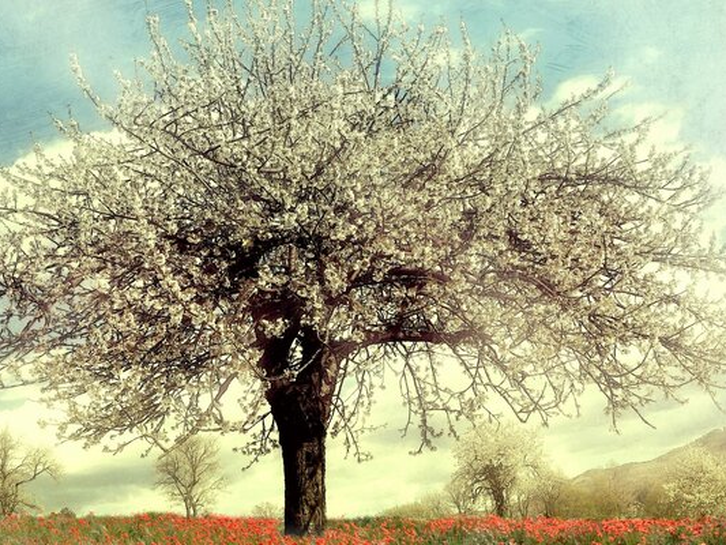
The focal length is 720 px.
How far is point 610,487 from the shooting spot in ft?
153

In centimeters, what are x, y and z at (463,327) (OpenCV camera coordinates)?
(178, 98, 1275)

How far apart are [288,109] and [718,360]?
9.54m

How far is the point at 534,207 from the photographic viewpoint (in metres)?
12.0

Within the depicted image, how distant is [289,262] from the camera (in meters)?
11.3

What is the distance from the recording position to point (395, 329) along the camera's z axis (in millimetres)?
13467

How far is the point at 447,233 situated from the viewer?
1142 centimetres

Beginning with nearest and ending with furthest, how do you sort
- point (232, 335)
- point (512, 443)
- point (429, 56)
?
point (232, 335) → point (429, 56) → point (512, 443)

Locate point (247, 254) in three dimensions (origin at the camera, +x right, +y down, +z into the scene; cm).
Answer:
(-193, -31, 1199)

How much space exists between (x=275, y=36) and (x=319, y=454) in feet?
25.2

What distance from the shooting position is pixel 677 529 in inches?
366

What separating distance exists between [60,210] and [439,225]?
6058 millimetres

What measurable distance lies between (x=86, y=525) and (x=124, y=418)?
163 inches

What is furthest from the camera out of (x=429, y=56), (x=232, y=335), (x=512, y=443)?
(x=512, y=443)

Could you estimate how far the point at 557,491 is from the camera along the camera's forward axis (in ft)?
136

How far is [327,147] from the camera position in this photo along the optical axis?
442 inches

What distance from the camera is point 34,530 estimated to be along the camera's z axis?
14.6m

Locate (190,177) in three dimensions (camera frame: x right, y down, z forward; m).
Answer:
(-2.91, -1.59, 12.07)

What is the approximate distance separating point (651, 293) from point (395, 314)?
464cm

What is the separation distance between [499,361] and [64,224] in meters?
7.52

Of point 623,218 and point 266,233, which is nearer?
point 266,233

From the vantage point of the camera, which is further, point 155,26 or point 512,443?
point 512,443
